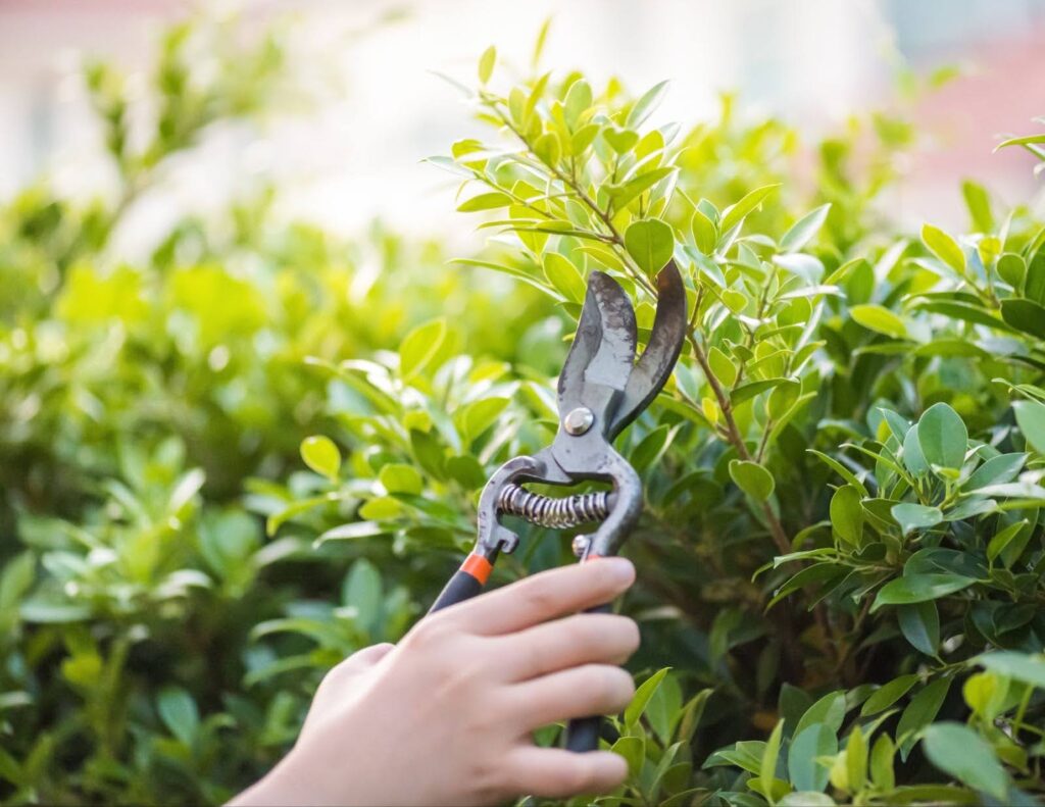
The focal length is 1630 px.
Q: Distance of the rubber grip at [585, 724] from the lens?
1. 85.9cm
2. 41.5cm
3. 28.9cm
4. 59.7cm
A: 4
Q: What is the real-world size of the green leaf at [919, 589] at its longest?
1. 2.3cm
2. 4.0cm
A: 2
Q: Which is the bigger of the two objects in reality, the coil spring or the pruning shears?
1. the coil spring
2. the pruning shears
A: 2
Q: Compute the real length of the curved upper blade at [656, 350].
1. 7.4cm
2. 15.3cm
A: 1
Q: Distance of the curved upper blade at [656, 350] from the lens?
1. 96.8cm
2. 65.4cm
A: 2
Q: I'd like the distance from the camera to the green leaf at [919, 589].
1. 105.2cm
2. 64.3cm
A: 2
